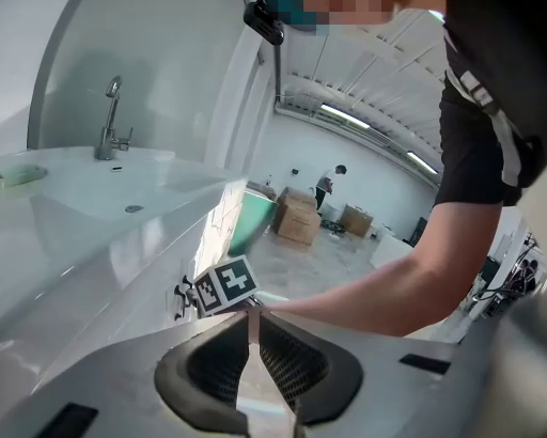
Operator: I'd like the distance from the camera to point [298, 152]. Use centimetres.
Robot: I'd estimate 439.0 cm.
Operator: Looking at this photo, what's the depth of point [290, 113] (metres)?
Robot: Close to 3.994 m.
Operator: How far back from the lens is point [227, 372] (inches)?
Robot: Maybe 2.7 in.
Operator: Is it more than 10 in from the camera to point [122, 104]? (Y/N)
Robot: Y.
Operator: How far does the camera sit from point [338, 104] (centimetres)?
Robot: Roughly 317.8 cm from the viewpoint.
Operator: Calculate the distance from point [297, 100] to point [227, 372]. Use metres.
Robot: About 4.844 m, straight-line.
